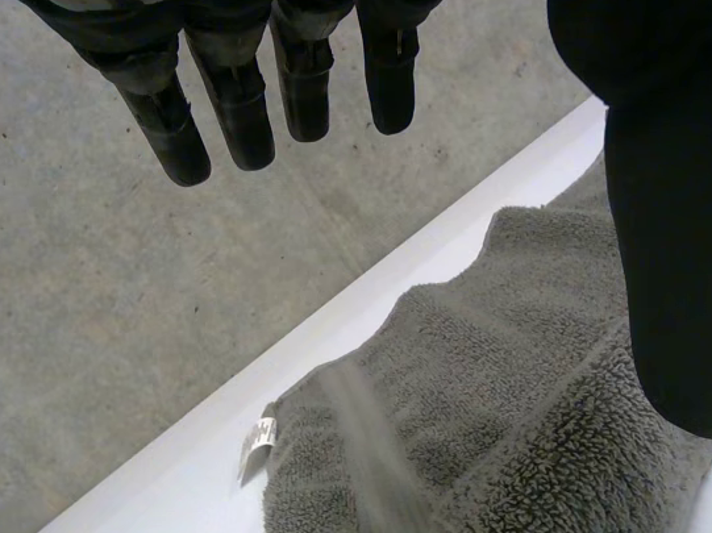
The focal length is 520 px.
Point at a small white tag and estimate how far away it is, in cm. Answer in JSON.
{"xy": [258, 442], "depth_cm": 39.0}
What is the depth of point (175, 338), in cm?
66.1
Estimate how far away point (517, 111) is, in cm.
84.3
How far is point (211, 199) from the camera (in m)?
0.66
